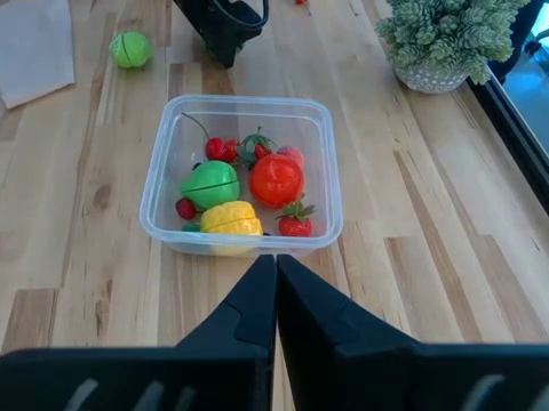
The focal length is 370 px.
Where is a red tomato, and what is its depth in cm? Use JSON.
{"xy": [276, 177], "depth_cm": 36.2}
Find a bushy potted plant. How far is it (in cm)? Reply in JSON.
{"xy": [446, 34], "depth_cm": 40.1}
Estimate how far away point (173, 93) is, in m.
0.488
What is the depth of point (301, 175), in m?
0.371
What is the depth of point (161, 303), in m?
0.335
